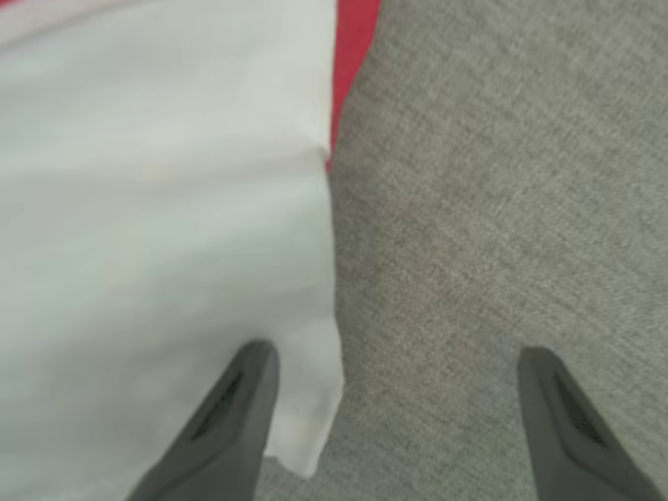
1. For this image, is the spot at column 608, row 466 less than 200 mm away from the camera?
yes
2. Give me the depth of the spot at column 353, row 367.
about 122 mm
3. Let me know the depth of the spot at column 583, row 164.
about 116 mm
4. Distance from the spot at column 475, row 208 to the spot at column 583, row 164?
about 23 mm
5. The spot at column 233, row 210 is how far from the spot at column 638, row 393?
about 89 mm
